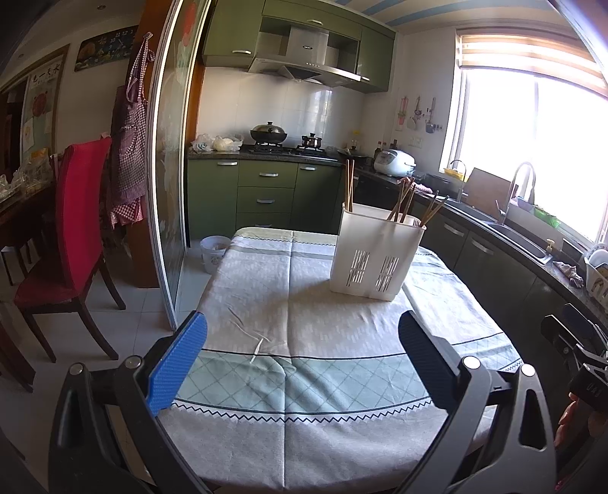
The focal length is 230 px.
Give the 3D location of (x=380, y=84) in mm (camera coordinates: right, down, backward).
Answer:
(768, -1611, -1791)

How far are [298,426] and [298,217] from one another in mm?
1909

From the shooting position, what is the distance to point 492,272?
29.92 inches

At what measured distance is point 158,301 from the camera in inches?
48.69

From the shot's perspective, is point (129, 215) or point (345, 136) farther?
point (345, 136)

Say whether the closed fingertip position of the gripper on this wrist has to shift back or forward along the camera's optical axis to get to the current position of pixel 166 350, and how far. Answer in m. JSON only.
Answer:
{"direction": "back", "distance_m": 0.055}

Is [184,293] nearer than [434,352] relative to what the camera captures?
No

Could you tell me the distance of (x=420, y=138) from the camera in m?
1.687

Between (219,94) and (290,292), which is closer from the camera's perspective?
(290,292)

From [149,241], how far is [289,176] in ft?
3.846

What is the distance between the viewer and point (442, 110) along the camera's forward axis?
4.653 ft

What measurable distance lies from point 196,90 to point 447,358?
2335 mm

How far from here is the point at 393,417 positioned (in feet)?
0.702

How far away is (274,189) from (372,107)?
1.465 meters

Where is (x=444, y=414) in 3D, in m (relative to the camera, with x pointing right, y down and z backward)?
(0.189, 0.219, -0.209)

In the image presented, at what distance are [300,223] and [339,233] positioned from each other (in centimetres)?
172.1

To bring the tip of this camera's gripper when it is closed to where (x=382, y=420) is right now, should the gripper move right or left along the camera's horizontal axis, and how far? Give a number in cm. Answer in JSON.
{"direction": "right", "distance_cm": 9.6}

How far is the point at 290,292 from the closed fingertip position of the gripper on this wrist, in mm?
291

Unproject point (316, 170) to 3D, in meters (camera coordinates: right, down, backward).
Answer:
(0.120, -0.653, -1.880)

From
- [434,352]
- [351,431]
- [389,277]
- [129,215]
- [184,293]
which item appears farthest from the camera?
[184,293]

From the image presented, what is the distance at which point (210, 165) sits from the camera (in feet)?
5.186

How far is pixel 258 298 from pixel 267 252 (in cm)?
16.4

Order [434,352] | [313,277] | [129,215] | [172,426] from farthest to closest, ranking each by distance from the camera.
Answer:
[129,215]
[313,277]
[172,426]
[434,352]

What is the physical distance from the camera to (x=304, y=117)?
211.6cm

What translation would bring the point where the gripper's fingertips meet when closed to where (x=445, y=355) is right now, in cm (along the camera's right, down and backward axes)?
(5.5, 0.6, 6.0)

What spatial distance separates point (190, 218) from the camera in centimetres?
172.7

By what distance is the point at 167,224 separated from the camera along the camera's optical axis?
1.068 meters
